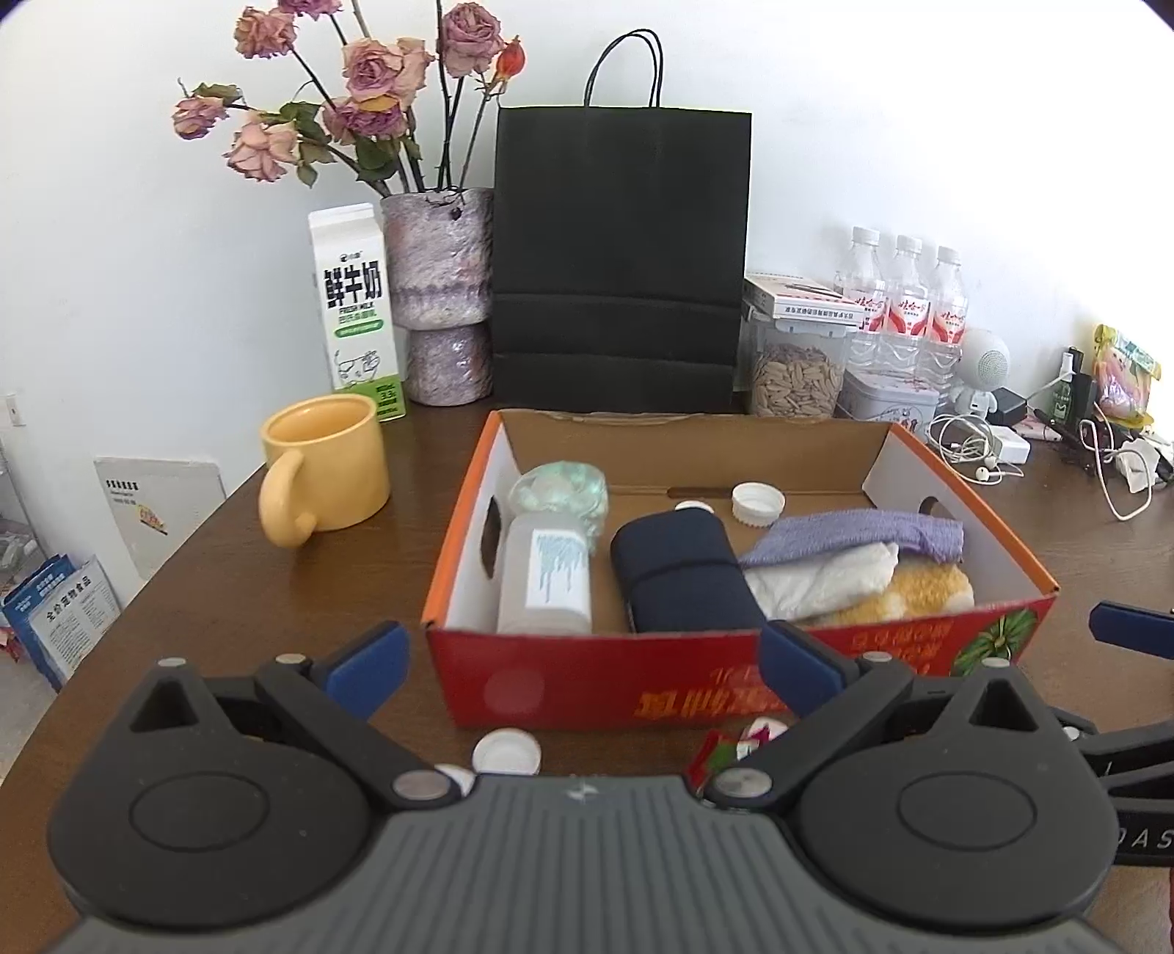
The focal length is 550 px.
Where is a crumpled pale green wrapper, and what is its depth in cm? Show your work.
Position in the image: (561, 488)
Edge pixels: (522, 475), (606, 515)
Size in pixels = sqrt((606 - 522)**2 + (515 - 475)**2) = 93 px
True size ~ 5.8 cm
Distance from the camera = focal length * true size / size in pixels = 550 * 5.8 / 93 = 34.3 cm
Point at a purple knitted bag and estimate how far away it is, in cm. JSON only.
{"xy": [858, 533], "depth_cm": 28.7}
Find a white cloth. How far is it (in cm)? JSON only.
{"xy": [822, 575], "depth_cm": 27.6}
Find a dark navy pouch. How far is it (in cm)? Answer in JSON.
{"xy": [682, 572], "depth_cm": 30.0}
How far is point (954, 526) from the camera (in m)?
0.273
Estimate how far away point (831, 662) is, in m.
0.099
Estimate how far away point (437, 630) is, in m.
0.208
